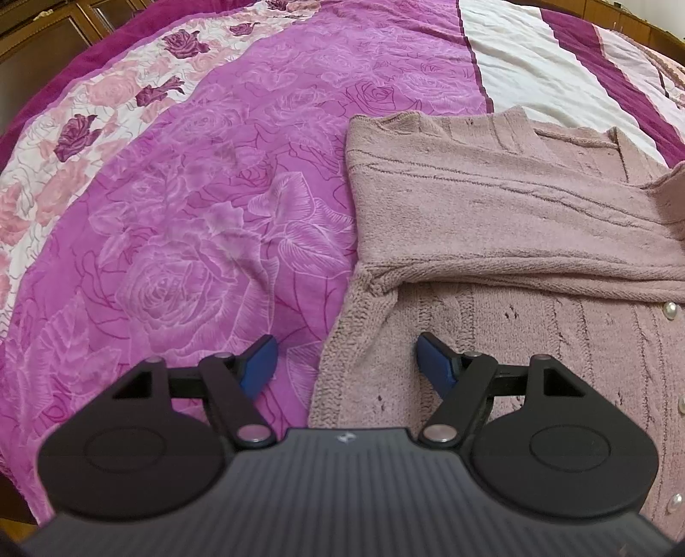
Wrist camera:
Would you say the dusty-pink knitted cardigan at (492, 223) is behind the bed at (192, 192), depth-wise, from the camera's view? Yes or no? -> No
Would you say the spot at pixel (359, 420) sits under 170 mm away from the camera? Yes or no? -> Yes
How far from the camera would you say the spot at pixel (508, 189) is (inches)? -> 8 in
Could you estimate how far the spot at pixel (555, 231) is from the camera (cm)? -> 17 cm
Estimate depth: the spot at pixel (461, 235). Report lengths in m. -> 0.17 m
